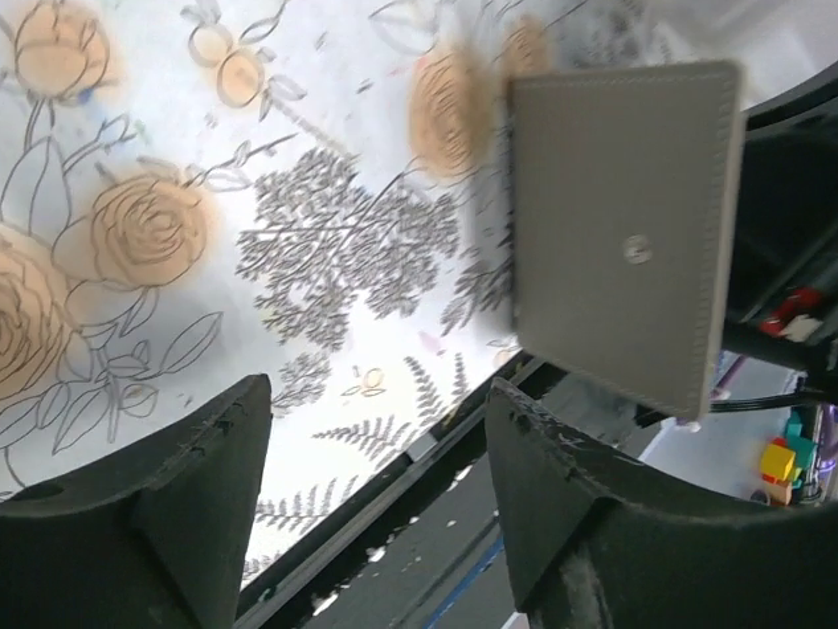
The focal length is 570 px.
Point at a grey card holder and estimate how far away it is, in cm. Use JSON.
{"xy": [626, 135], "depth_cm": 16.6}
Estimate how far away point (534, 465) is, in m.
0.102
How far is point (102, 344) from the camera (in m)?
0.131
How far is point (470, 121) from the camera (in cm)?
19.4
